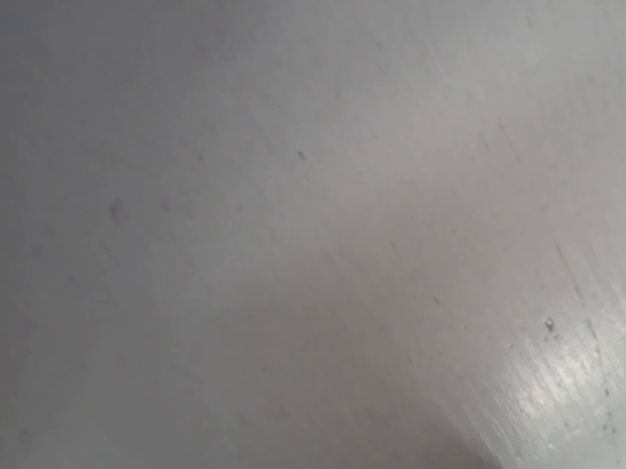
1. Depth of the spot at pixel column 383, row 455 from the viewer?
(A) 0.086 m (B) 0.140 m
A
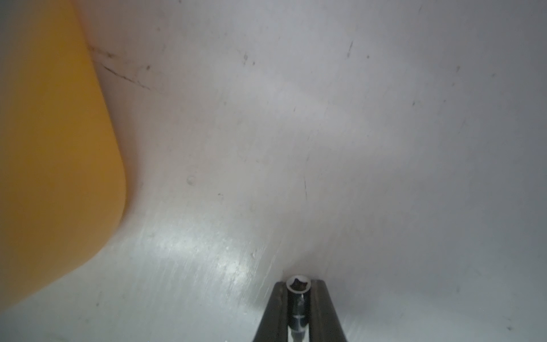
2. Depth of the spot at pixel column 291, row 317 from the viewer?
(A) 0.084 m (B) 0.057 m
A
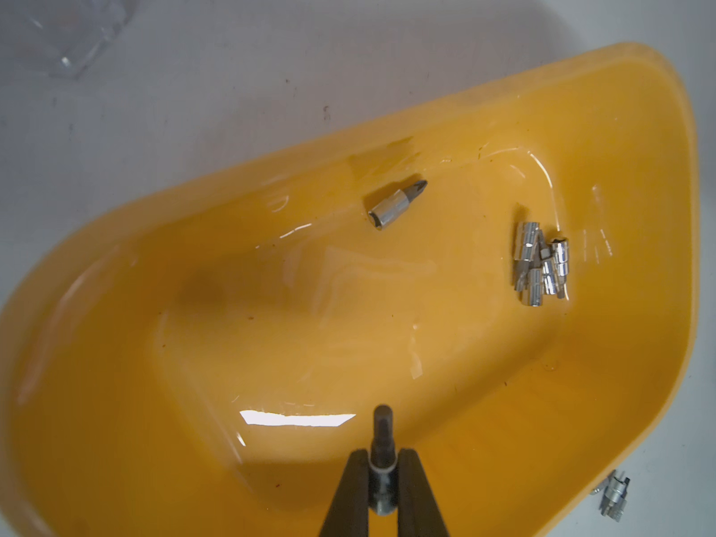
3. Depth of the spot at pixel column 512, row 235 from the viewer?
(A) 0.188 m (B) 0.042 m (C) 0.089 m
A
